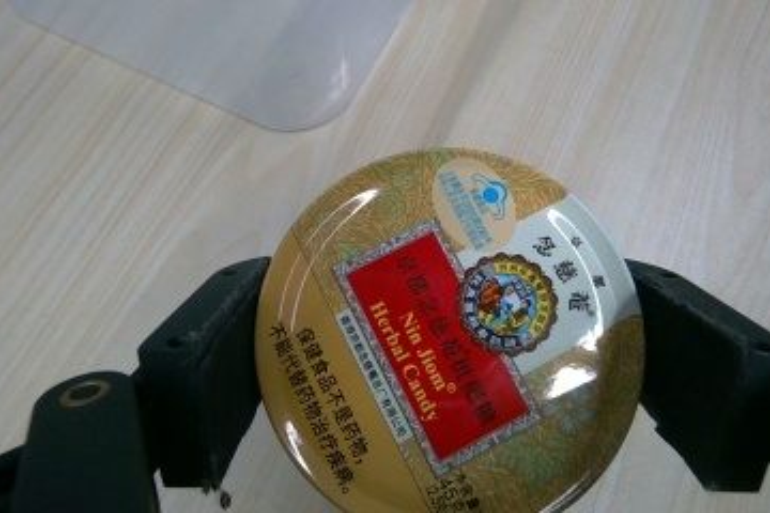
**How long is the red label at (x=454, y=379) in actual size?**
approximately 1.3 inches

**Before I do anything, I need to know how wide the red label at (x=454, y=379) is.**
approximately 0.5 inches

